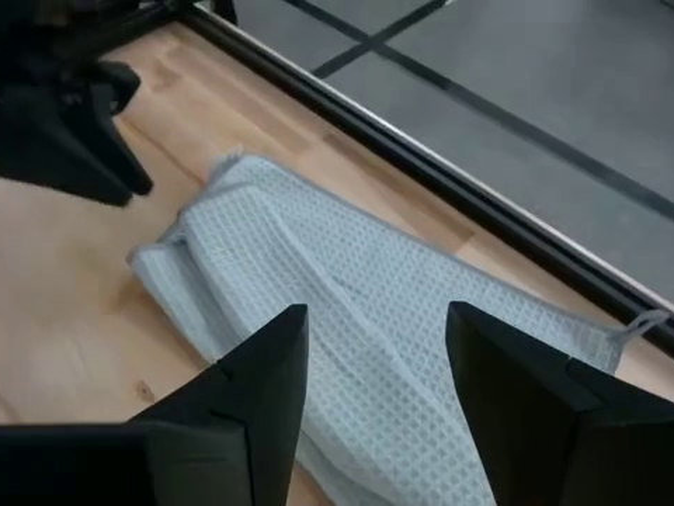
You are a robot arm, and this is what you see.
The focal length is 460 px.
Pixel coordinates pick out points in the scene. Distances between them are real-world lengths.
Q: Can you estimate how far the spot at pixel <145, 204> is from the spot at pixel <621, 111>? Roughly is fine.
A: 189 centimetres.
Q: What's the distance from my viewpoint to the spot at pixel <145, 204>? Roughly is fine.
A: 40 centimetres.
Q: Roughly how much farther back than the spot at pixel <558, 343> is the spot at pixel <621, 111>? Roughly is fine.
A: 139 centimetres.
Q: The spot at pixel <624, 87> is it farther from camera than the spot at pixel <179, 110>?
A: Yes.
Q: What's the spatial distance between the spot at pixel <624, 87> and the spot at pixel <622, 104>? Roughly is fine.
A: 11 centimetres.
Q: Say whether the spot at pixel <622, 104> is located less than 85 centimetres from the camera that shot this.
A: No.
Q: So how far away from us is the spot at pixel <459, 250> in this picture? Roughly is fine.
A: 37 centimetres.
